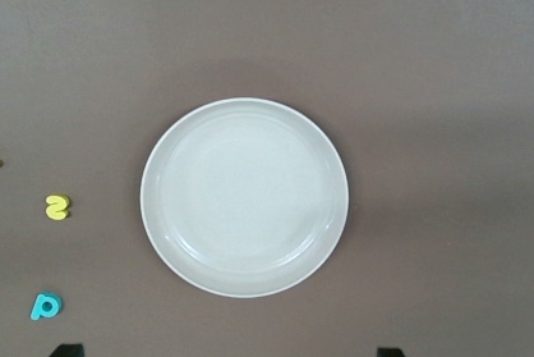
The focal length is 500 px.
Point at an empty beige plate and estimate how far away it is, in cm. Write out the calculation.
Location: (245, 196)
Edge pixels: (172, 125), (316, 269)
Apparent size = sqrt((316 - 172)**2 + (269 - 125)**2) = 204 px
True size ~ 19.8 cm
Depth = focal length * true size / apparent size = 500 * 19.8 / 204 = 48.5 cm
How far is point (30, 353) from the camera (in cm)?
52.9
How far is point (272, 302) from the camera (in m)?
0.523
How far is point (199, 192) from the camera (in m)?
0.488
